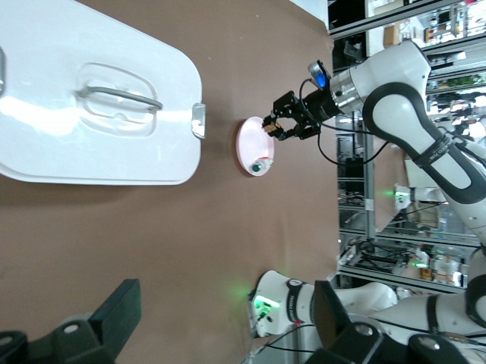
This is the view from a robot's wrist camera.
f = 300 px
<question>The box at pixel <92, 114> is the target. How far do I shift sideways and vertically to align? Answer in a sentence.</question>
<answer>In the plane at right angles to the fingers, the tool must move to align with the box at pixel <92, 114> by 197 millimeters to the left and 137 millimeters up.</answer>
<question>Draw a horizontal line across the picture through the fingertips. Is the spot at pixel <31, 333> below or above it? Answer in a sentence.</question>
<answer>The spot at pixel <31, 333> appears below the fingertips in the picture.</answer>
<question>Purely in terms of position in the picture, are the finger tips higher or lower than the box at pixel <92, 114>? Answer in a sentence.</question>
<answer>The finger tips are lower in the picture.</answer>
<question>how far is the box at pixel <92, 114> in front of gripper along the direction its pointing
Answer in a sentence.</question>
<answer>In the pointing direction, the distance still to close between the jaws and the box at pixel <92, 114> is 244 millimeters.</answer>
